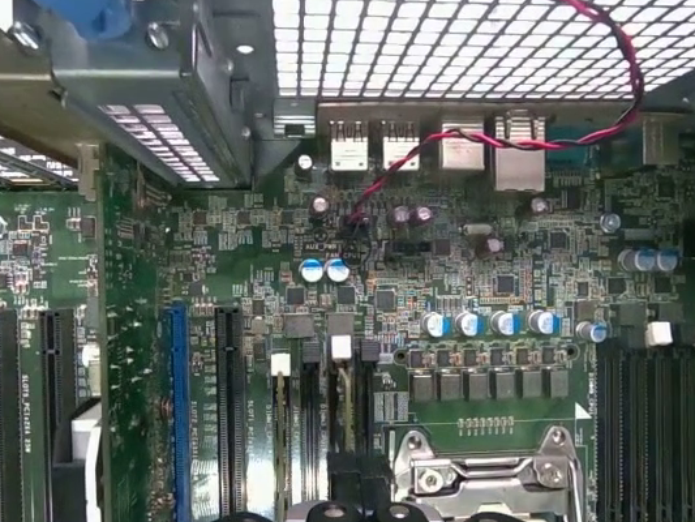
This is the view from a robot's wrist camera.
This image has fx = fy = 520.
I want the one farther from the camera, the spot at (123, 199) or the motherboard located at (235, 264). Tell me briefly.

It's the motherboard located at (235, 264).

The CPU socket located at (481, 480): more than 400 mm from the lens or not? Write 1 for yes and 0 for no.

0

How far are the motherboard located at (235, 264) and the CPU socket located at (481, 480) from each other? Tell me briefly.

~122 mm

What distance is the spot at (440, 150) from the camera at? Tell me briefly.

The camera is 170 mm from the spot at (440, 150).

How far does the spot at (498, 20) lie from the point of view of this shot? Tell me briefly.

About 110 mm from the camera.

